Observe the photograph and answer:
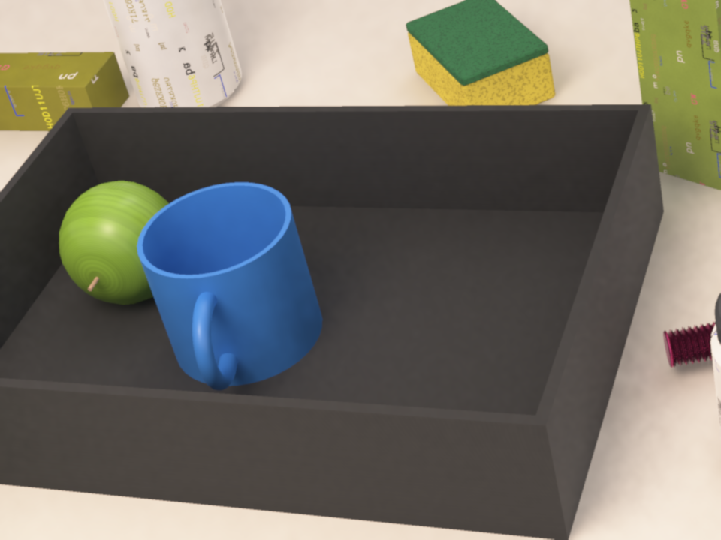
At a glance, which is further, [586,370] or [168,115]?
[168,115]

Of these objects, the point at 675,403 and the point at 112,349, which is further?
the point at 112,349

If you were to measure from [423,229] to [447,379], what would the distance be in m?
0.141

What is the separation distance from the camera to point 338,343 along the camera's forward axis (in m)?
0.889

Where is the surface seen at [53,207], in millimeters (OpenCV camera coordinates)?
(-195, -40, 1002)

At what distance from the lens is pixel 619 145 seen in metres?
0.900

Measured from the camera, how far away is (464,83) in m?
1.019

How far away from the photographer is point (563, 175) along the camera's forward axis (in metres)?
0.926

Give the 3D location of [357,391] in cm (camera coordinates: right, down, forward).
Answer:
(-0.1, 6.6, 85.3)

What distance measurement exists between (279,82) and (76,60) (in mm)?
151

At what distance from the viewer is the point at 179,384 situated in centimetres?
89.0

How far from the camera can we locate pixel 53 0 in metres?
1.343

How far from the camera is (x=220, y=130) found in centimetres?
98.8

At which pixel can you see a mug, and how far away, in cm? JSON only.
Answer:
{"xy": [236, 301], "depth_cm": 84.4}

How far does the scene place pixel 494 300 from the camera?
2.920ft

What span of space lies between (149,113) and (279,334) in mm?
208

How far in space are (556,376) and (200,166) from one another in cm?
36.8

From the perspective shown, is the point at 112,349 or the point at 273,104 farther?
the point at 273,104
